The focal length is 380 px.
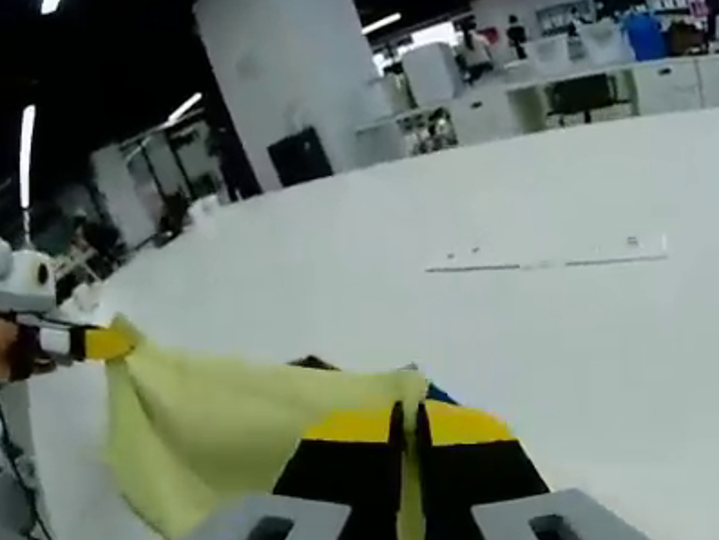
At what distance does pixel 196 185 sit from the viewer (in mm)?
5589

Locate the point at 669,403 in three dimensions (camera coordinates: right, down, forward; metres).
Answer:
(0.202, 0.097, 0.184)

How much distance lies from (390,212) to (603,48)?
6.263 ft

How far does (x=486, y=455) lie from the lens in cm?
7.6

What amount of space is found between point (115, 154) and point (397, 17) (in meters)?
5.11

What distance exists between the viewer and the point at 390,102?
245.5 centimetres

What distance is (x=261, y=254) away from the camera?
2.686 ft

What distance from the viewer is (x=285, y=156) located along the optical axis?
2.77 m

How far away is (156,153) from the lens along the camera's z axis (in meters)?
5.47

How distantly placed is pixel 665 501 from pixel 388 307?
353mm

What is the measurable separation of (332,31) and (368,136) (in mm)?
1008

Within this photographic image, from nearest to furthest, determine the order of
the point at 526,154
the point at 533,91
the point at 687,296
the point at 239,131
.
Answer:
the point at 687,296 → the point at 526,154 → the point at 533,91 → the point at 239,131

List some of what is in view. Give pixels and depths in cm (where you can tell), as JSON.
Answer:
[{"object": "table", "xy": [709, 345], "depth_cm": 19.4}, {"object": "garment", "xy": [230, 426]}]

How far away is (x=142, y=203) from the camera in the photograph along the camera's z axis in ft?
18.00

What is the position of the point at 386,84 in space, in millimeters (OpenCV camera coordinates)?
(161, -1270, 2414)

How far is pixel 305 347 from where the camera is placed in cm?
44.3

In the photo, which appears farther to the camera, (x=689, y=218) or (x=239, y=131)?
(x=239, y=131)

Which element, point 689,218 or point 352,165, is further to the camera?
point 352,165
